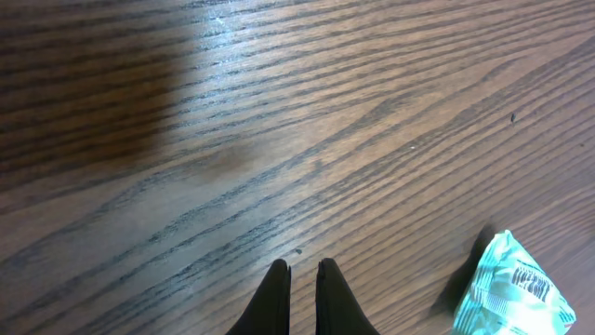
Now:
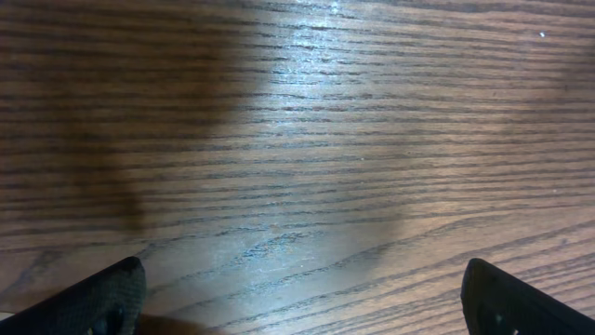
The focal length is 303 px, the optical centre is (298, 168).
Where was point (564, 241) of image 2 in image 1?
[321, 162]
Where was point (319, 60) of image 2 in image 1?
out of view
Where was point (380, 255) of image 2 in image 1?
[47, 253]
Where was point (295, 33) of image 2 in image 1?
out of view
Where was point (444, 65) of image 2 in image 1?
out of view
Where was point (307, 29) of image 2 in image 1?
out of view
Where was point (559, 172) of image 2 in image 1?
[259, 83]
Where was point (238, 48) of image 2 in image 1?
out of view
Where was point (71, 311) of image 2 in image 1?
on the gripper
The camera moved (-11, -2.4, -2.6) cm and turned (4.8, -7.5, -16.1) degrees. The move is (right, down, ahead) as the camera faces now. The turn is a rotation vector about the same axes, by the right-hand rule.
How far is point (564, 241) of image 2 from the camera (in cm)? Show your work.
Match in image 1: (321, 162)
Lens distortion: small
With the camera's turn undone = (321, 162) rotated by (-4.8, 7.5, 16.1) degrees = (358, 200)
Parallax in x = 358 − 564 = -206 px
Pixels from centre = 358 − 298 = 60 px
Depth = (focal length × move right − pixels from centre × move ahead) ÷ parallax = (303 × (-11) − 60 × (-2.6)) ÷ (-206) = (-3333 − (-156)) ÷ (-206) = -3177 ÷ (-206) = 15.4 cm
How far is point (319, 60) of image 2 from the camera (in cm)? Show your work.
Match in image 1: out of view, so can't triangulate
Estimated depth ≈ 9.8 cm
